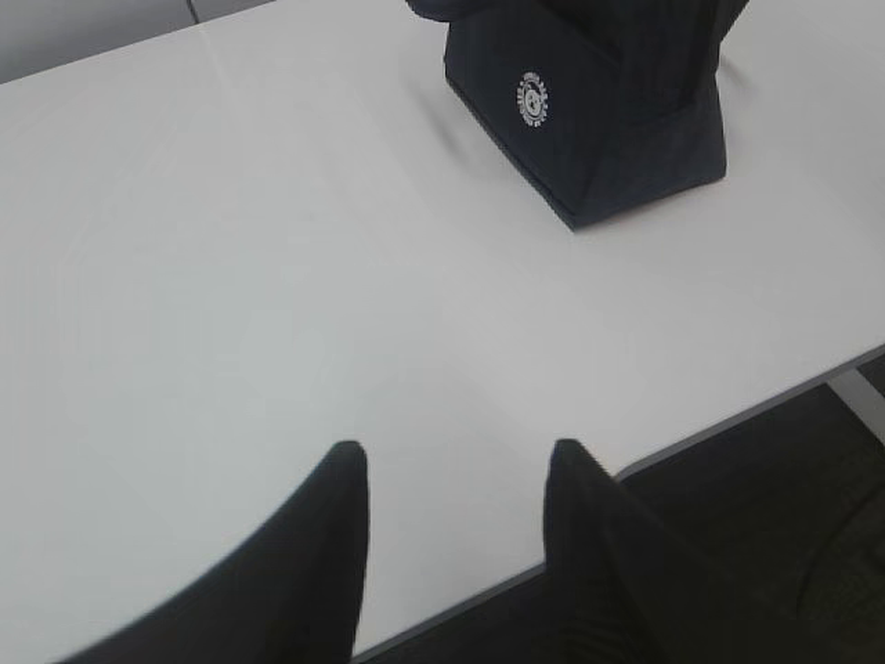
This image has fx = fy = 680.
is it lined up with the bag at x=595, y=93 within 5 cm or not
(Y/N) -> N
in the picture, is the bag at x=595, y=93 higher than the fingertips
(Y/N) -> Y
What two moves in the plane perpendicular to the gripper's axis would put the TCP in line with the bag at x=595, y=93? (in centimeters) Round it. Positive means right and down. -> [8, -5]
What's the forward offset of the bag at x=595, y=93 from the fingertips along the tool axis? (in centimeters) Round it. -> 31
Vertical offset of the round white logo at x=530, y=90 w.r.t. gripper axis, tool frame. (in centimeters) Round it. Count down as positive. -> -5
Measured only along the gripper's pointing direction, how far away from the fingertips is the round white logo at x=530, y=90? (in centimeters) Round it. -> 37
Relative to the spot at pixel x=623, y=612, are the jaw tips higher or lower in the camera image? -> higher
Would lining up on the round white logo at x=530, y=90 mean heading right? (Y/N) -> Y
